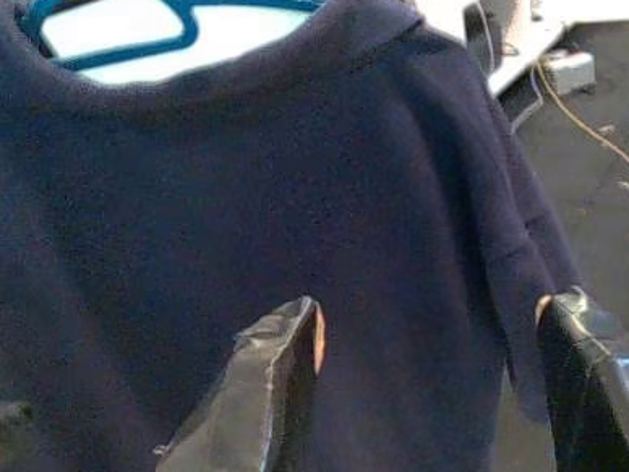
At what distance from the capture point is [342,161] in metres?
0.300

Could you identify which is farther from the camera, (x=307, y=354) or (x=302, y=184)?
(x=302, y=184)

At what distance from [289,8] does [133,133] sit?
87 mm

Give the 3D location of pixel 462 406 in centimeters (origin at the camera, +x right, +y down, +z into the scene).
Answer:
(9.2, 10.6, 39.4)

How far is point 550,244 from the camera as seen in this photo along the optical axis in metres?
0.329

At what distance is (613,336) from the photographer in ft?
0.269

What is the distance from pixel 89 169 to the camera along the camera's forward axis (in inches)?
11.03

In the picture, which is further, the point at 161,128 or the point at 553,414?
the point at 161,128

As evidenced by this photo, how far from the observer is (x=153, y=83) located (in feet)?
0.862

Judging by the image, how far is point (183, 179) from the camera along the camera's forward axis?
0.286 m

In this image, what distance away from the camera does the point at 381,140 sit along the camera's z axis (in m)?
0.296

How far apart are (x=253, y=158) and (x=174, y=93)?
0.045 metres

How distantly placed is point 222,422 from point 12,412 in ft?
0.431

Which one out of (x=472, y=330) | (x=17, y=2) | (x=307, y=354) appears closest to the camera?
(x=307, y=354)

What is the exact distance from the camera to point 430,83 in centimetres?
28.6

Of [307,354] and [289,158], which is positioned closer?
[307,354]

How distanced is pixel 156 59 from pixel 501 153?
0.533ft

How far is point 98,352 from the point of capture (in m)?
0.311

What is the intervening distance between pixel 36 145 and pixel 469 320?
23.4 centimetres

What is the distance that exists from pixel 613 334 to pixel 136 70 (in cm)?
24.9

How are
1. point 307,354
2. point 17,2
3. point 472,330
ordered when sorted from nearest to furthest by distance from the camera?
1. point 307,354
2. point 17,2
3. point 472,330

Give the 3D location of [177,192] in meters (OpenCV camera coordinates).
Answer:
(-0.059, -0.019, 0.288)

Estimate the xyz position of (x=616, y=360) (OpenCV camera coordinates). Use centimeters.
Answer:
(3.7, 1.5, 7.5)
